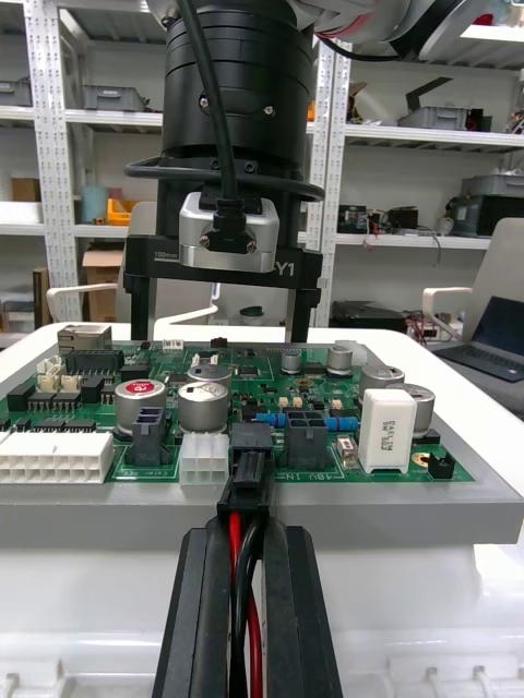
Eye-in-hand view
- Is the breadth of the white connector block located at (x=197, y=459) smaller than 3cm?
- yes
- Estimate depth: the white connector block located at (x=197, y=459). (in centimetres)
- Along the camera's viewing axis, the white connector block located at (x=197, y=459) is 12.7cm out.
